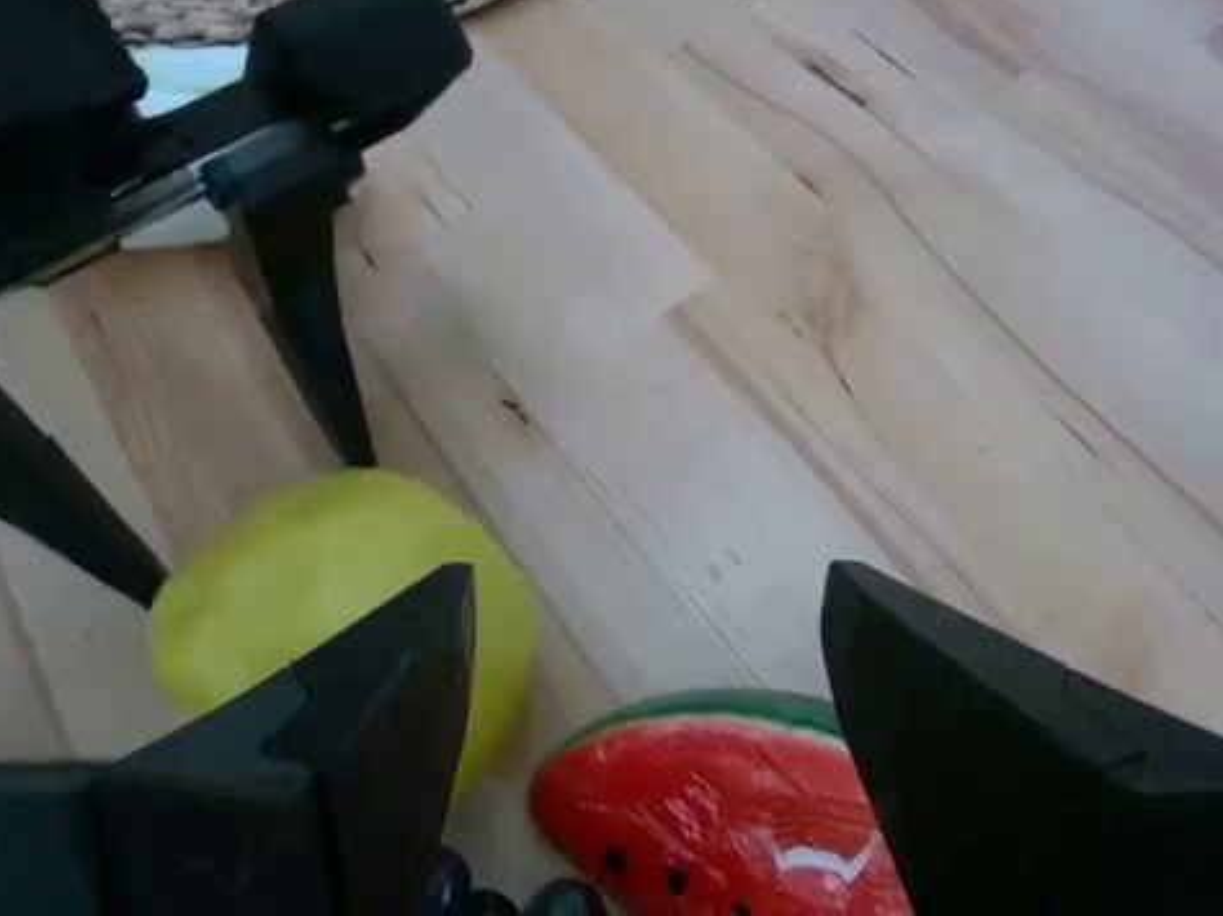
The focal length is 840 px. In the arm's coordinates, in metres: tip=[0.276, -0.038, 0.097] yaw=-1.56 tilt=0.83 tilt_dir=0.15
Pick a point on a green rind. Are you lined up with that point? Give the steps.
Green rind: at (767, 708)
Where the gripper would land if lowered vertically: (682, 700)
Offset right in the picture ~ 0.018 m
Offset up in the picture ~ -0.002 m
Picture right, in the arm's axes = (cos(yaw), sin(yaw)) = (cos(-1.56), sin(-1.56)) = (0.011, -1.000)
Picture up, in the arm's axes = (-sin(yaw), cos(yaw)) = (1.000, 0.011)
Move = offset right * picture right + offset up * picture up = 0.018 * (0.011, -1.000) + (-0.002) * (1.000, 0.011) = (-0.002, -0.018) m
Target = tip + move = (0.276, -0.038) + (-0.002, -0.018) = (0.274, -0.056) m
Distance to move = sqrt((-0.002)**2 + (-0.018)**2) = 0.018 m
Lined up (within 0.02 m)? 0.018 < 0.02, so yes
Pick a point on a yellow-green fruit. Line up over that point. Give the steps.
Yellow-green fruit: at (349, 532)
Where the gripper would land if lowered vertically: (682, 700)
Offset right in the picture ~ -0.063 m
Offset up in the picture ~ 0.028 m
Picture right, in the arm's axes = (cos(yaw), sin(yaw)) = (cos(-1.56), sin(-1.56)) = (0.011, -1.000)
Picture up, in the arm's axes = (-sin(yaw), cos(yaw)) = (1.000, 0.011)
Move = offset right * picture right + offset up * picture up = -0.063 * (0.011, -1.000) + 0.028 * (1.000, 0.011) = (0.027, 0.063) m
Target = tip + move = (0.276, -0.038) + (0.027, 0.063) = (0.303, 0.025) m
Distance to move = sqrt(0.027**2 + 0.063**2) = 0.069 m
Lined up before moving (within 0.02 m)? 0.069 >= 0.02, so no
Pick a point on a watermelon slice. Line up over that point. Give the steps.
Watermelon slice: at (700, 803)
Where the gripper would land if lowered vertically: (682, 700)
Offset right in the picture ~ 0.003 m
Offset up in the picture ~ -0.020 m
Picture right, in the arm's axes = (cos(yaw), sin(yaw)) = (cos(-1.56), sin(-1.56)) = (0.011, -1.000)
Picture up, in the arm's axes = (-sin(yaw), cos(yaw)) = (1.000, 0.011)
Move = offset right * picture right + offset up * picture up = 0.003 * (0.011, -1.000) + (-0.020) * (1.000, 0.011) = (-0.020, -0.003) m
Target = tip + move = (0.276, -0.038) + (-0.020, -0.003) = (0.256, -0.041) m
Distance to move = sqrt((-0.020)**2 + (-0.003)**2) = 0.02022 m
Lined up before moving (within 0.02 m)? 0.02022 >= 0.02, so no
